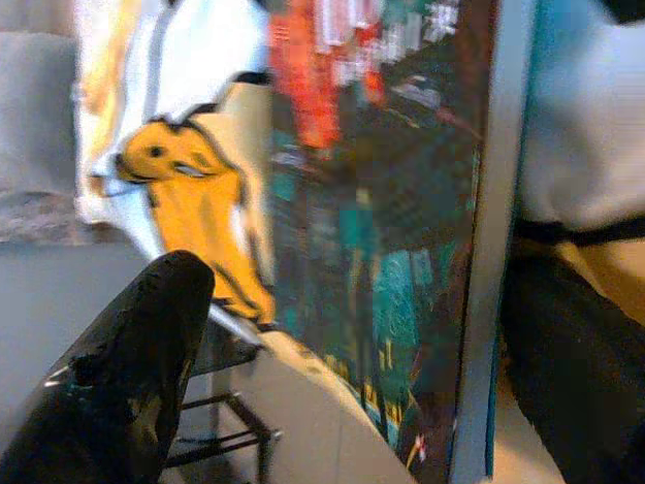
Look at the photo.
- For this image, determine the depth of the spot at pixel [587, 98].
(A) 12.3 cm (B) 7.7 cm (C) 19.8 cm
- B
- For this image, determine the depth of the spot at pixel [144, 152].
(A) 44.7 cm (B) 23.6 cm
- B
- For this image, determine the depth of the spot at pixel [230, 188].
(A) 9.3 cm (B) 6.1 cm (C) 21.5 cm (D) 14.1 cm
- C
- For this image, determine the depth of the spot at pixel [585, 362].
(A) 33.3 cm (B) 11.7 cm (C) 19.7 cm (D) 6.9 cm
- D
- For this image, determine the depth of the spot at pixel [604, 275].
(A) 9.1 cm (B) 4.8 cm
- A
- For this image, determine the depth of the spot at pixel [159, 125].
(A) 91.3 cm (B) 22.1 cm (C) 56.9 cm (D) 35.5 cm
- B
